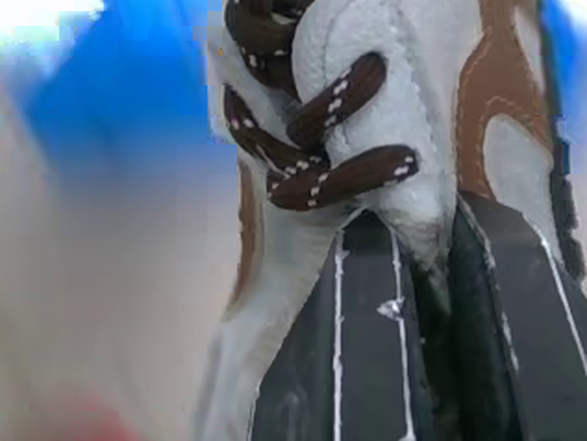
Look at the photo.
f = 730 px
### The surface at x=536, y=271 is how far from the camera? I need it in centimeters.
7 cm.

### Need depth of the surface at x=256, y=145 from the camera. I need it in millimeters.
99 mm.

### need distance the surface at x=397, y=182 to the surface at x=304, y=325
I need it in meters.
0.02 m.

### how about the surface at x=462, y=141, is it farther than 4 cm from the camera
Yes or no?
Yes.

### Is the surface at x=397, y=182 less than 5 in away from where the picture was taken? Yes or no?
Yes.

